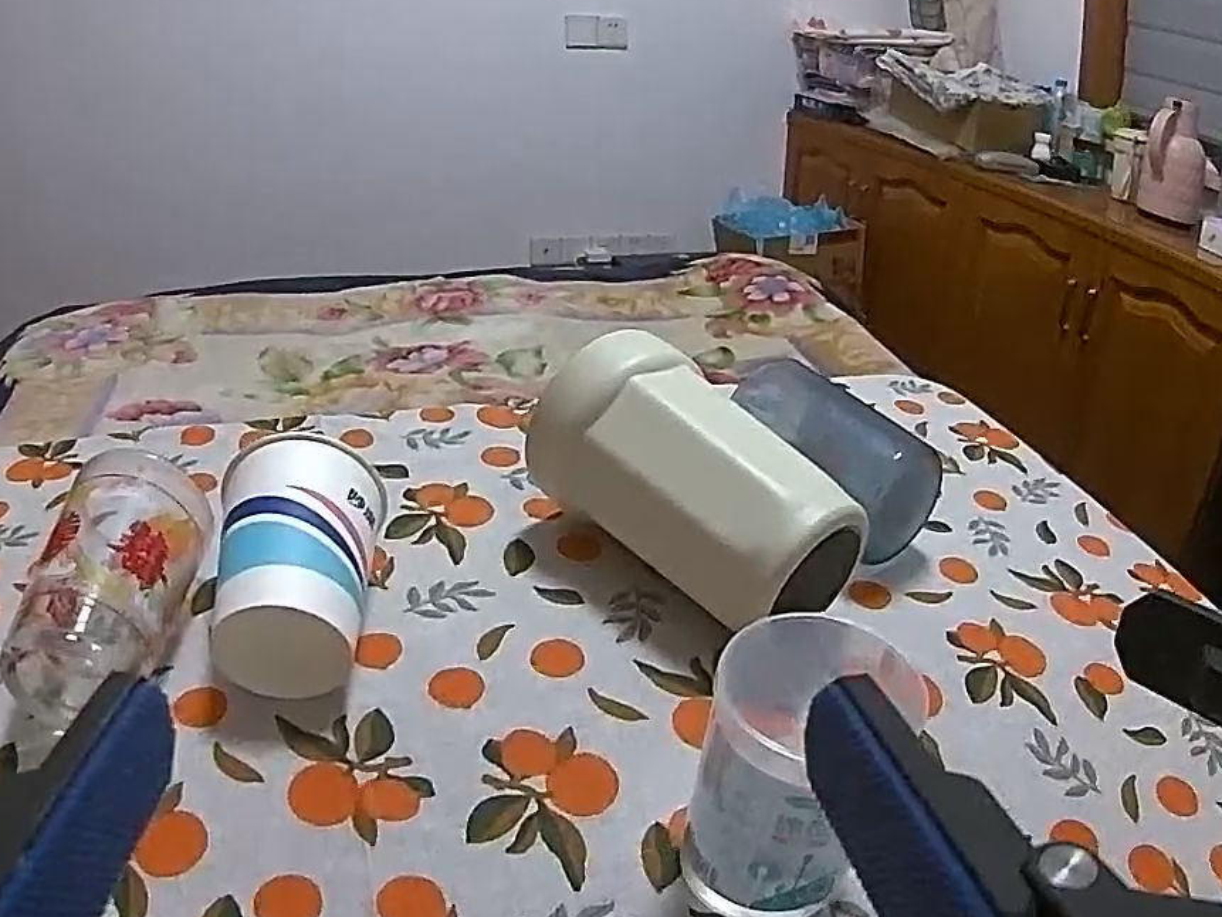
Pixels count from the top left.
The distance from the camera to the paper cup near (305, 504) is 31.4 cm.
Width-wise, the paper cup near (305, 504) comes in at 5.5 cm.
